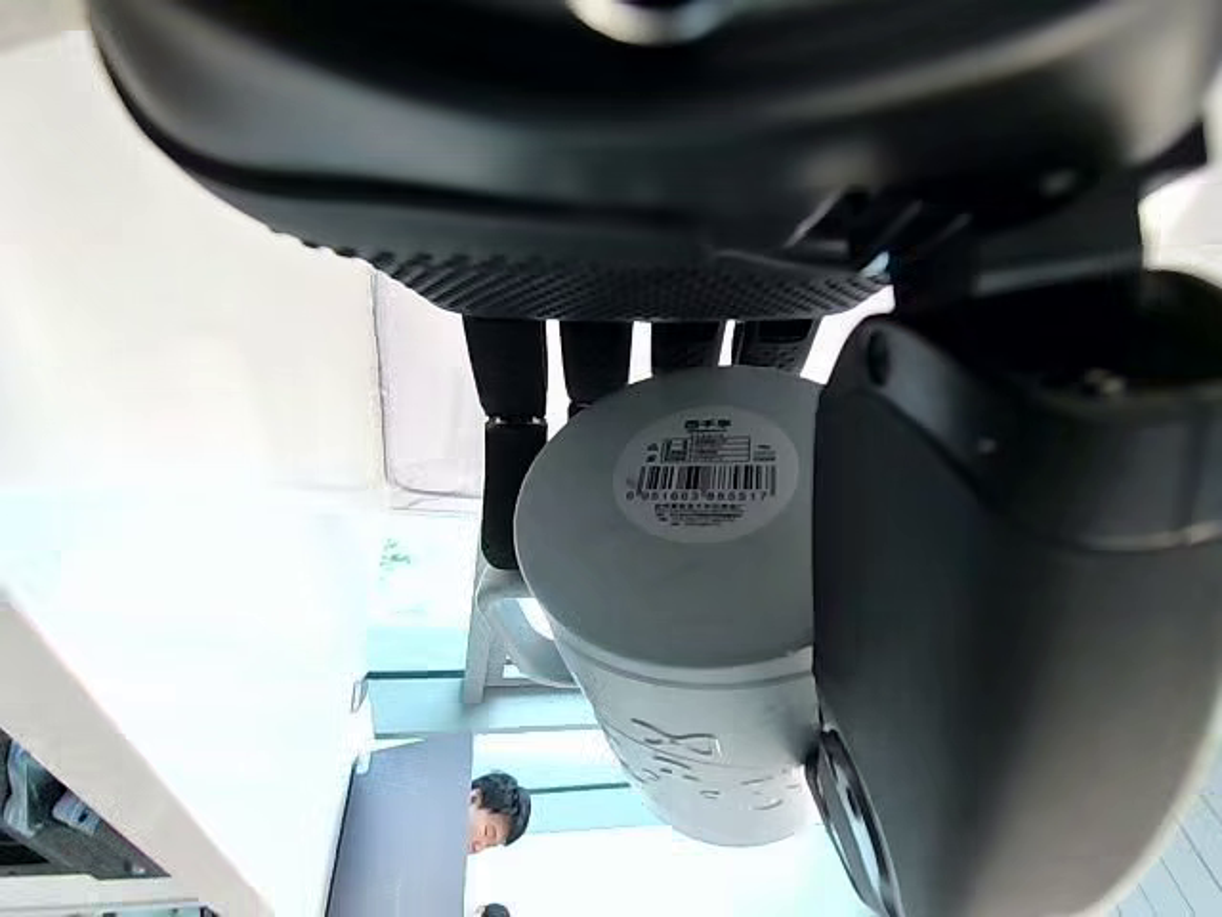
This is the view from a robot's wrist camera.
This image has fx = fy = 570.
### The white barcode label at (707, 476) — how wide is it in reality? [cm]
Roughly 3.0 cm.

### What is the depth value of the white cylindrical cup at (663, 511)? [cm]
The white cylindrical cup at (663, 511) sits about 9.0 cm away.

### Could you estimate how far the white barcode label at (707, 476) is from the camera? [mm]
Maybe 92 mm.

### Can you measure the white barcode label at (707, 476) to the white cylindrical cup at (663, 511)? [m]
It comes to 0.009 m.

